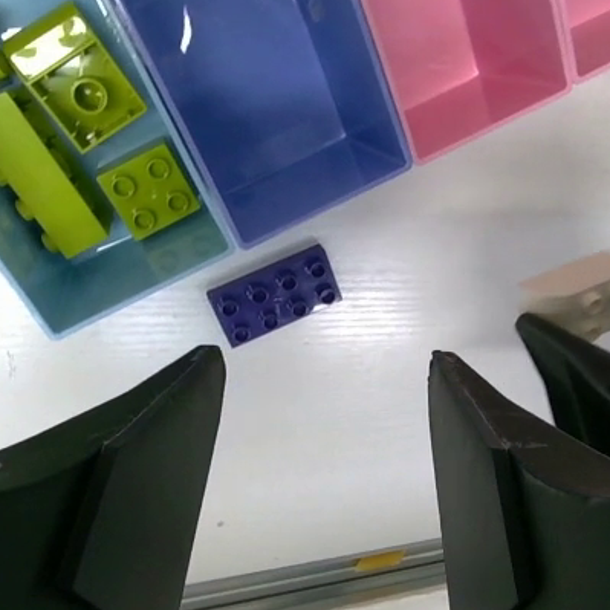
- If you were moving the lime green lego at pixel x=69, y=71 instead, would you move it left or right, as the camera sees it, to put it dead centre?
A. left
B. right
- B
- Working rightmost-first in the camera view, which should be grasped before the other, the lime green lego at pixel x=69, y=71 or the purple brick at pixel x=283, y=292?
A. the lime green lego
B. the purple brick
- B
